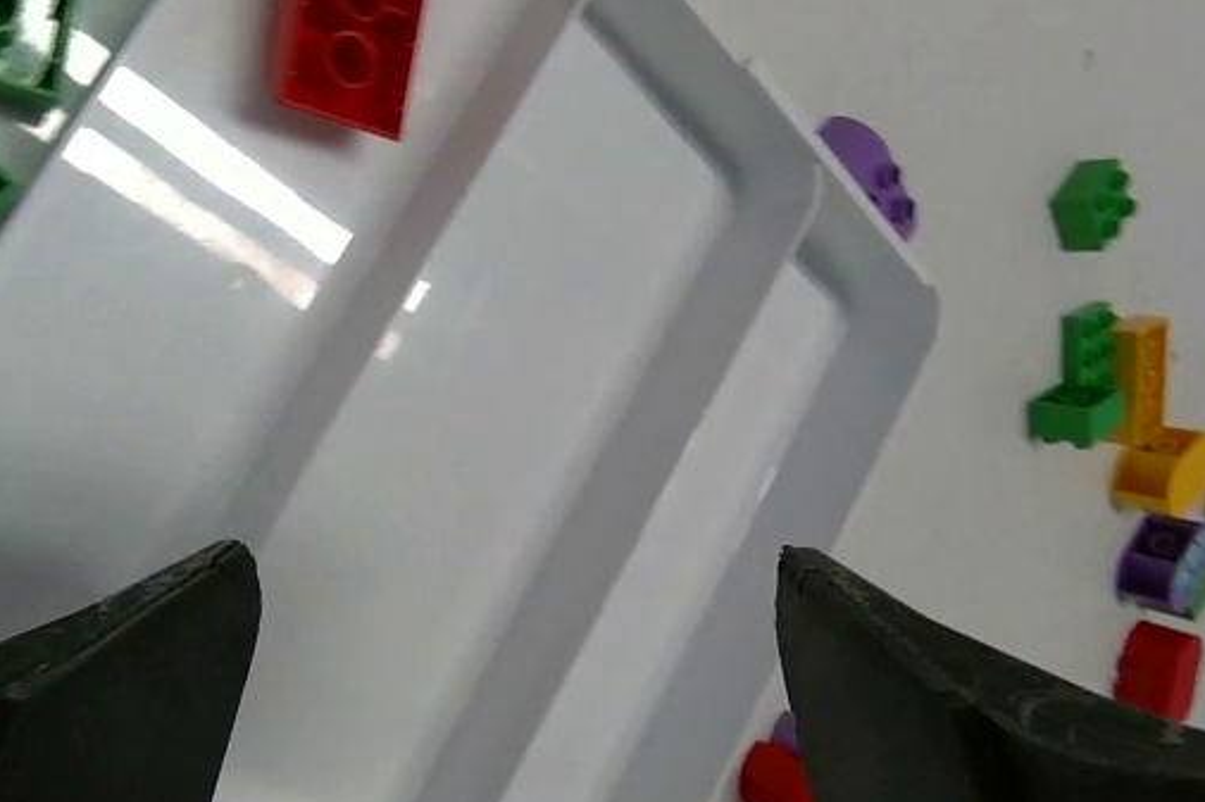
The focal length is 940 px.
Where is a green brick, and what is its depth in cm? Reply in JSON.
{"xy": [1070, 415], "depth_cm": 45.7}
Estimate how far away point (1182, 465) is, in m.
0.518
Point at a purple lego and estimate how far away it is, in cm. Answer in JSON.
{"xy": [853, 141], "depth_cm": 34.7}
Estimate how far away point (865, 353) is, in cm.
36.7
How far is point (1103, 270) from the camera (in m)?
0.489
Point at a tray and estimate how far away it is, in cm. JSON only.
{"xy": [534, 343], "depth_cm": 29.5}
